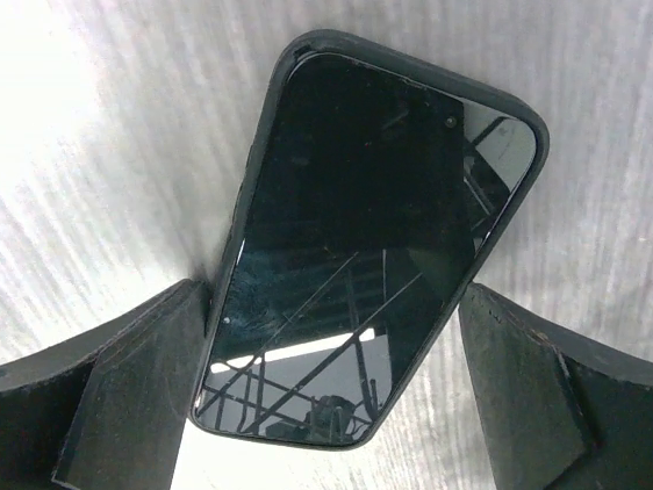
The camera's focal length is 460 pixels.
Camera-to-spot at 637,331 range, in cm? approximately 17.1 centimeters
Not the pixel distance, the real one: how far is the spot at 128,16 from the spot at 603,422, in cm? approximately 12.6 centimeters
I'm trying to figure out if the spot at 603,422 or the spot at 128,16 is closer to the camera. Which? the spot at 603,422
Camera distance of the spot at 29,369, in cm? approximately 7.9 centimeters
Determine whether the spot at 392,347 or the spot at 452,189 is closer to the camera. the spot at 452,189
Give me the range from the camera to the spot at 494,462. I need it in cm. approximately 11.6 centimeters
